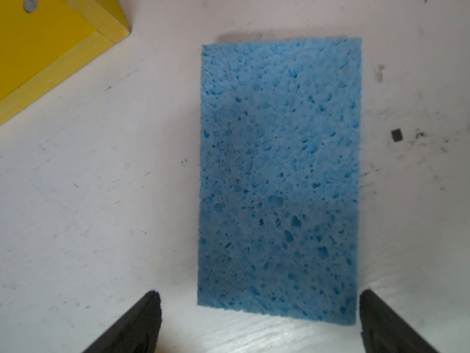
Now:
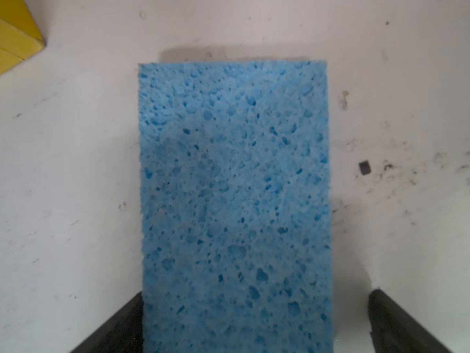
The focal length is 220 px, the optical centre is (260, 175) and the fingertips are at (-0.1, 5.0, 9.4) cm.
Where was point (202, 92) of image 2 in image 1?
[252, 67]
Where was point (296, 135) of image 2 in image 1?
[331, 103]
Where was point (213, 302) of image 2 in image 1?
[254, 241]
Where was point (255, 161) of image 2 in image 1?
[295, 125]
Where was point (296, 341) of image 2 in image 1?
[324, 280]
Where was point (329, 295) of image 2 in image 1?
[355, 243]
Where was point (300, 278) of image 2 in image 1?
[329, 226]
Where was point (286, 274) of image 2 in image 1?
[317, 222]
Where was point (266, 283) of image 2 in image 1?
[299, 229]
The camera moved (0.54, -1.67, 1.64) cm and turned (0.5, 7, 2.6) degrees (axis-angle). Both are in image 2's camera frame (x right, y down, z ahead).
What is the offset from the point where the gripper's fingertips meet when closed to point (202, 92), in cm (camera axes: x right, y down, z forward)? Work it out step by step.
Same point in image 1: (252, 67)
Lens distortion: small, but non-square pixels can throw off triangulation
Depth by eye ~ 8.3 cm
Right of the camera ~ -2.2 cm
Down from the camera ~ -2.9 cm
From the fingertips = (right, down, depth) - fingertips = (-2.2, -2.9, 8.3) - (-0.1, 5.0, 9.4) = (-2.1, -7.9, -1.1) cm
Between the fingers? no
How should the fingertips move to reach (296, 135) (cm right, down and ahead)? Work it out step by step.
Same point in image 1: (331, 103)
Lens distortion: small, but non-square pixels can throw off triangulation
Depth by eye ~ 8.2 cm
Right of the camera = (x - centre x) * depth / focal length = (296 - 260) * 8.2 / 220 = 1.3 cm
Down from the camera = (y - centre y) * depth / focal length = (135 - 175) * 8.2 / 220 = -1.5 cm
From the fingertips = (right, down, depth) - fingertips = (1.3, -1.5, 8.2) - (-0.1, 5.0, 9.4) = (1.4, -6.5, -1.2) cm
Between the fingers? no
